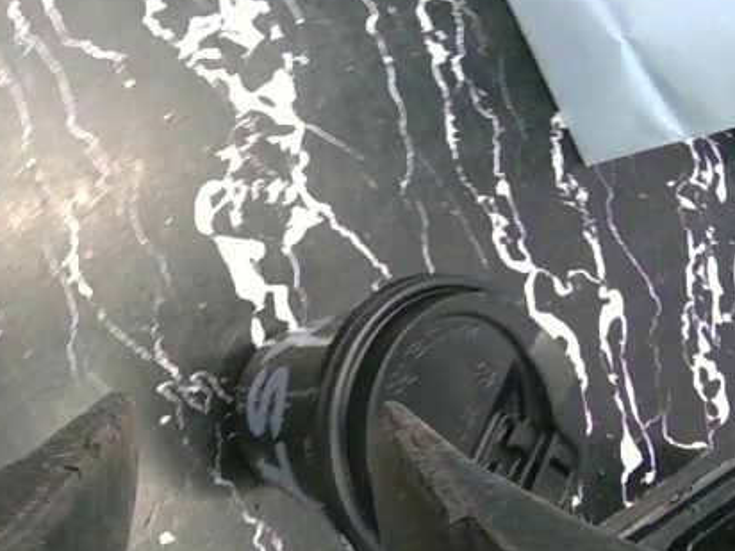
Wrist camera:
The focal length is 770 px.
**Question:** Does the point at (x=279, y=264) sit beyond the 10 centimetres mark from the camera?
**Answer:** Yes

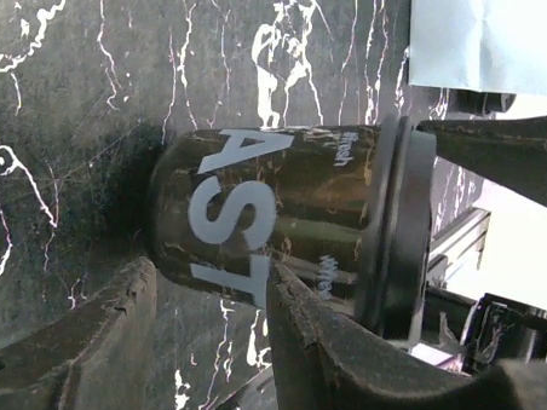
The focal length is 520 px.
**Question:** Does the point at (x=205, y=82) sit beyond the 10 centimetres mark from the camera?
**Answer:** Yes

